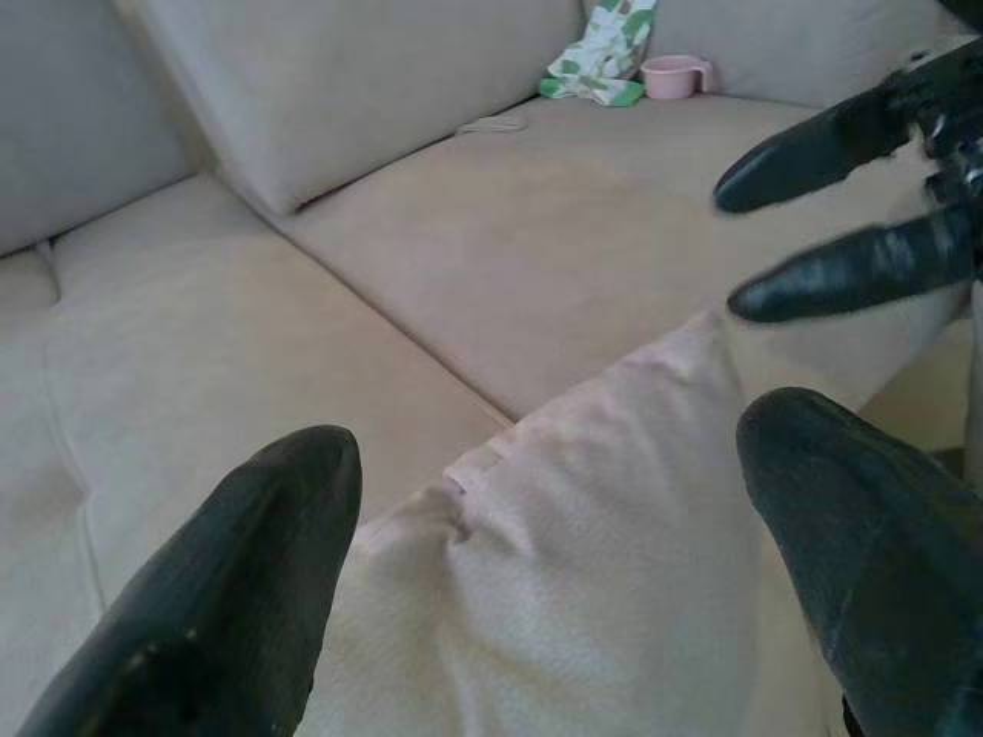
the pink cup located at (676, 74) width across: 0.09 metres
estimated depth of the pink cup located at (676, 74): 0.82 metres
